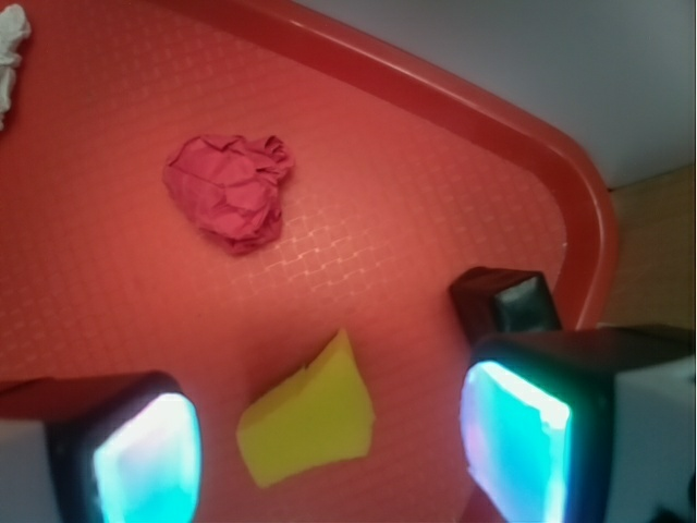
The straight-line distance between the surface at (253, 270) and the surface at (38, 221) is 10.2 cm.
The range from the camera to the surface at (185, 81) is 16.4 cm.
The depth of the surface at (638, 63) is 12.1 cm.
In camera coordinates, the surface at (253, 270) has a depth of 16.2 cm.
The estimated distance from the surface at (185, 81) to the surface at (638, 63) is 19.1 cm.
